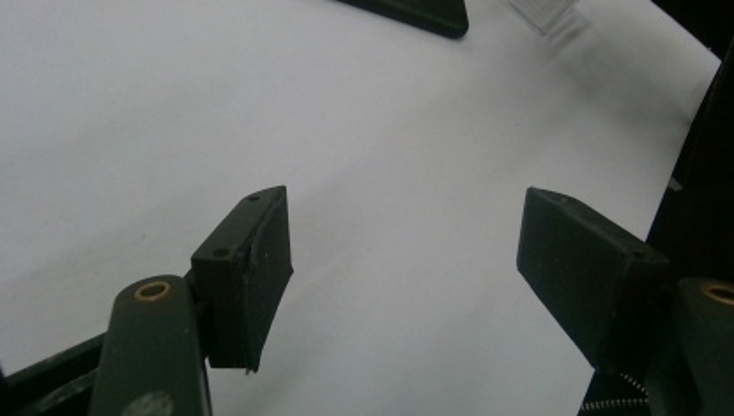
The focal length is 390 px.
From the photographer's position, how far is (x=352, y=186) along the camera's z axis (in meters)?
0.194

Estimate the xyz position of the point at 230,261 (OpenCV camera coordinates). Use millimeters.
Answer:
(-25, 10, 69)

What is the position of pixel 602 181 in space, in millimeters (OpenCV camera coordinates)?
(165, -19, 269)

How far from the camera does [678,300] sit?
0.220 ft

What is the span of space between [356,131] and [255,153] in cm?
5.7

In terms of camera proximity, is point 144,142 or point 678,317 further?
point 144,142

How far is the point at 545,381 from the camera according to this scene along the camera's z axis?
0.598 feet

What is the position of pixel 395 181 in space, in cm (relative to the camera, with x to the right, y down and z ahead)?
(1.5, -1.4, 20.5)

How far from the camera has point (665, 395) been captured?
2.54 inches

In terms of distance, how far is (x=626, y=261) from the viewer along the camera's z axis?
0.232 feet

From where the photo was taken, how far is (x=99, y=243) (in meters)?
0.143

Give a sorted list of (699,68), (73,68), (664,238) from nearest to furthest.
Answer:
(73,68), (664,238), (699,68)

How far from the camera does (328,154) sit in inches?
7.77

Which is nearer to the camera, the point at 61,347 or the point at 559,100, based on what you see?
the point at 61,347

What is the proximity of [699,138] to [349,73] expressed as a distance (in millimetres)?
330

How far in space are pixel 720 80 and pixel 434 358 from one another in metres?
0.454

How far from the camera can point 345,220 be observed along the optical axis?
0.184 meters

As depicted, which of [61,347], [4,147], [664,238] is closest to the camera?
[61,347]

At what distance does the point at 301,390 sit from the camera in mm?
144

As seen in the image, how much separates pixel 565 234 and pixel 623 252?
0.016 metres

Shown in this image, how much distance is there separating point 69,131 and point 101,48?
0.161 feet

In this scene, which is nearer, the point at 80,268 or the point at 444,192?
the point at 80,268

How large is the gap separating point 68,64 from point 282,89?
3.75 inches
